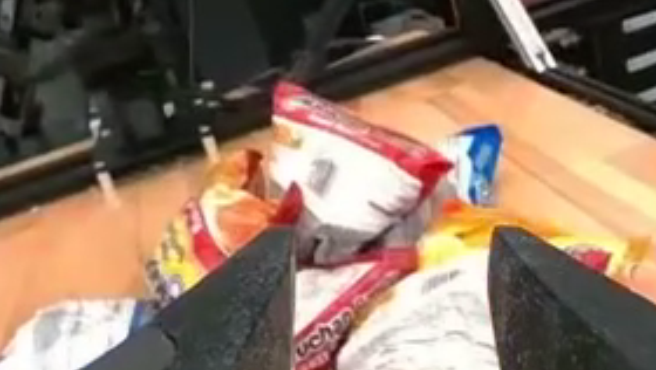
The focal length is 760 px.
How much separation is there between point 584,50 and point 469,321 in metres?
0.60

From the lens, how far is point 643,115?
554 mm

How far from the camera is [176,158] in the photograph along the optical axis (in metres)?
0.77

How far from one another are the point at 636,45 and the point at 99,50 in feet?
1.89

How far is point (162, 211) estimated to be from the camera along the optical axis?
0.66 m

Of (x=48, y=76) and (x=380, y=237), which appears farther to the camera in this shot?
(x=48, y=76)

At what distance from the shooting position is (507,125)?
61.2 centimetres

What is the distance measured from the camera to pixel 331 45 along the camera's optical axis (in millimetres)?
778

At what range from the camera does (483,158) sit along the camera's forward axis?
0.51m

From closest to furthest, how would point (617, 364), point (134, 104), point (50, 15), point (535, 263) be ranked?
point (617, 364), point (535, 263), point (50, 15), point (134, 104)

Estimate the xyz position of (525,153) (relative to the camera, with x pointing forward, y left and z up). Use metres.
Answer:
(0.558, -0.145, 0.024)

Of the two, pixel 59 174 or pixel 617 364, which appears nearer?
pixel 617 364

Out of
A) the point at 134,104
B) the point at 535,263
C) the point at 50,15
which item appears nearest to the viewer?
the point at 535,263

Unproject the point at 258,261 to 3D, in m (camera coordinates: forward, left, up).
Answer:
(0.093, 0.008, -0.009)

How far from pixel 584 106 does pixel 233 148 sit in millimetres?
334

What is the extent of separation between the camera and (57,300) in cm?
55.6

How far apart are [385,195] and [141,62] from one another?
375 mm

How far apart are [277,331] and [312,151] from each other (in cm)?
38.9

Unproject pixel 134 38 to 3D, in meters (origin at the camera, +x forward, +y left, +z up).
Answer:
(0.702, 0.182, 0.138)

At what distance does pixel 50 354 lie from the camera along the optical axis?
390 mm

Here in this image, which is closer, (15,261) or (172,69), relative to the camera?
(15,261)

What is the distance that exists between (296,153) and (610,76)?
0.50m

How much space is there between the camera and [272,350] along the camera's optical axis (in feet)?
0.28
